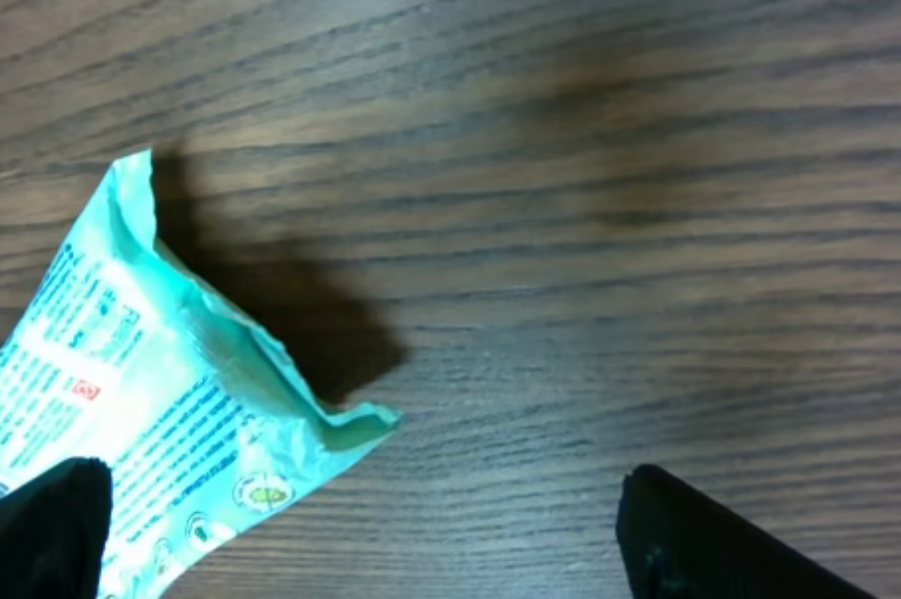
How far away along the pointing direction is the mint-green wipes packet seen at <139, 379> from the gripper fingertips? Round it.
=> Approx. 4cm.
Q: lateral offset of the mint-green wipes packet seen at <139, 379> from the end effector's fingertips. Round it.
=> Probably 5cm left.
